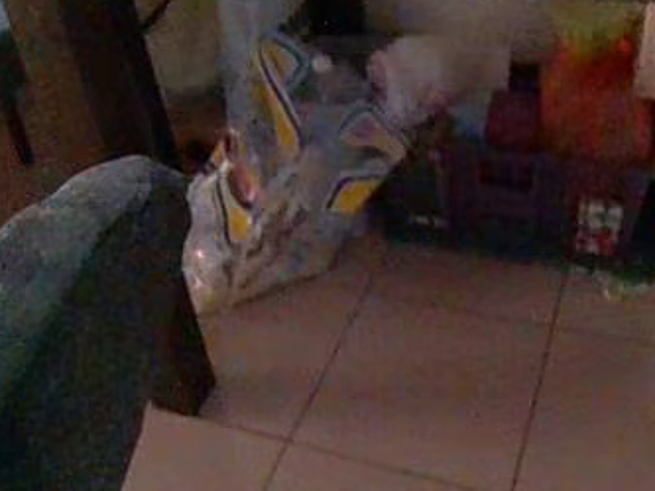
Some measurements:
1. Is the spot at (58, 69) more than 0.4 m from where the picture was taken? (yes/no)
yes
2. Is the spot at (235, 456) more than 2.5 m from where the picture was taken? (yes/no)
no
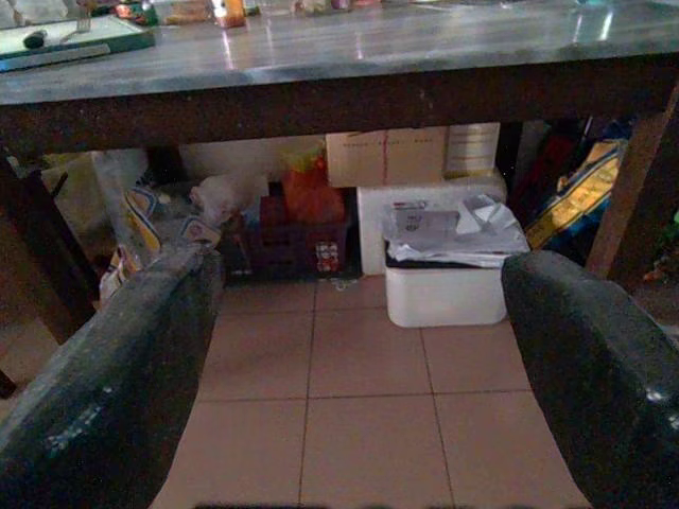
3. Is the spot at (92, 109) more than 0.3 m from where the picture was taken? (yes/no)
yes
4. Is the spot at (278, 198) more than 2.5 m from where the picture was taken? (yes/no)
no
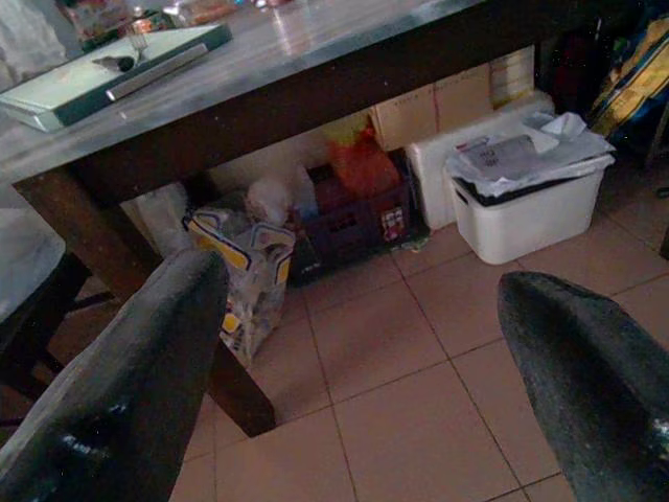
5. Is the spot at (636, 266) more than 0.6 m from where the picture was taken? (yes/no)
yes
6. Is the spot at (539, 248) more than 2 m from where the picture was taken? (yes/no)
no
